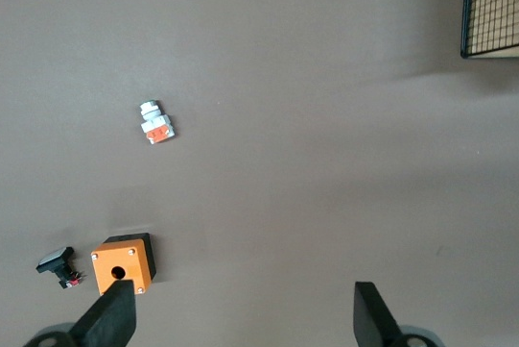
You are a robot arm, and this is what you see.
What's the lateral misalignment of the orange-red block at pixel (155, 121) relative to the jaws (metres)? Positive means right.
-0.160

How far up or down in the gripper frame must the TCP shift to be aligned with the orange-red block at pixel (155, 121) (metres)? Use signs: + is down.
-0.088

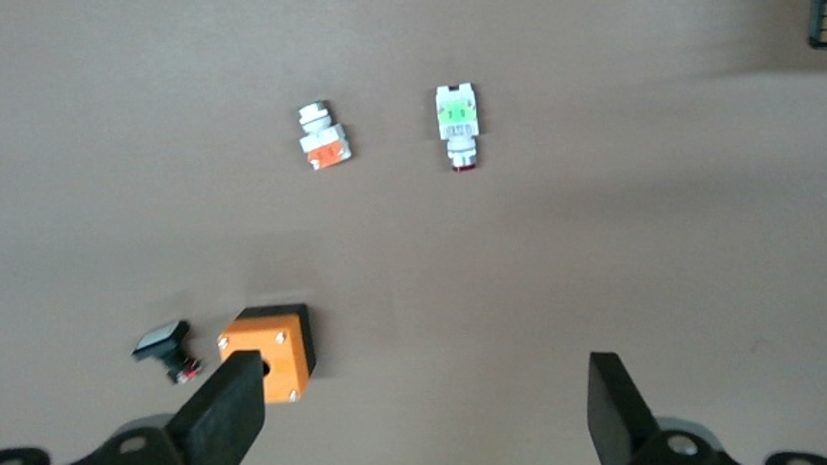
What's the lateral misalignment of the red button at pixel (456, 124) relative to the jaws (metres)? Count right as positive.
+0.006

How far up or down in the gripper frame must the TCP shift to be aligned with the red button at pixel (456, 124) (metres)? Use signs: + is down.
-0.077

